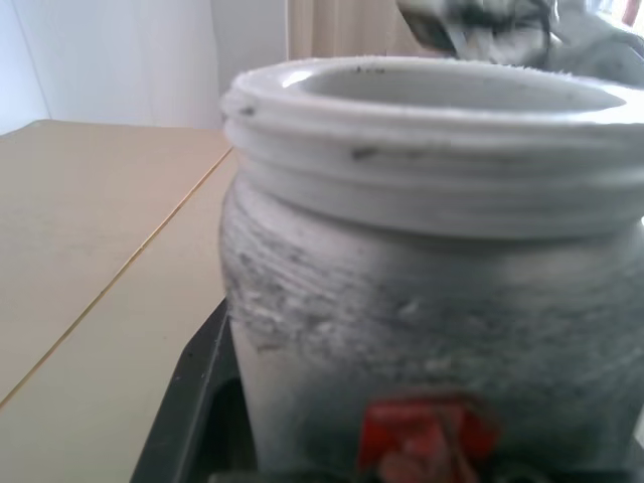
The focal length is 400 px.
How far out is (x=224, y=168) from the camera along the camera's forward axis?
54.3 cm

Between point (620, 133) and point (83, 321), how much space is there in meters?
0.33

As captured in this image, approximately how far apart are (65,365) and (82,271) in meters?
0.11

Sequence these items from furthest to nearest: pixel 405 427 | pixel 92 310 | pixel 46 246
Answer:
pixel 46 246 → pixel 92 310 → pixel 405 427

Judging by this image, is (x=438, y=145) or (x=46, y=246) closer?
(x=438, y=145)

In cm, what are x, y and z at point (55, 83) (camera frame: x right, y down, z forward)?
(-51.7, -31.1, 75.6)

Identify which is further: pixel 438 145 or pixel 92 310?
pixel 92 310

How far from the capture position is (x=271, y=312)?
6.1 centimetres

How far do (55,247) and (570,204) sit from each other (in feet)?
1.38

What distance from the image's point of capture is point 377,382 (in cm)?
5.3

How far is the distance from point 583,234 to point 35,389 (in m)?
0.29

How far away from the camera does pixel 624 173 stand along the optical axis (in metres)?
0.06

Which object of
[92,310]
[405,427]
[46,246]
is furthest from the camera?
[46,246]

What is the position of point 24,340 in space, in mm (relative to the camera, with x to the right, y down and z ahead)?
(-207, 68, 271)

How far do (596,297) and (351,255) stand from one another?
3.9 cm

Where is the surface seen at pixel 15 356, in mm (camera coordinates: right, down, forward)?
(-204, 76, 259)

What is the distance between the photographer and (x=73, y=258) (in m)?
0.35

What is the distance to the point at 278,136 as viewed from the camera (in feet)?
0.20

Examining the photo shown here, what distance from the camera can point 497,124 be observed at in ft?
0.19

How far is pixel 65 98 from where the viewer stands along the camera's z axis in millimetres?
780

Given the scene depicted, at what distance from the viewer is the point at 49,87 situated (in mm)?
745

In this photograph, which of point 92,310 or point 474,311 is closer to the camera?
point 474,311

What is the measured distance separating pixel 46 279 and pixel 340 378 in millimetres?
359
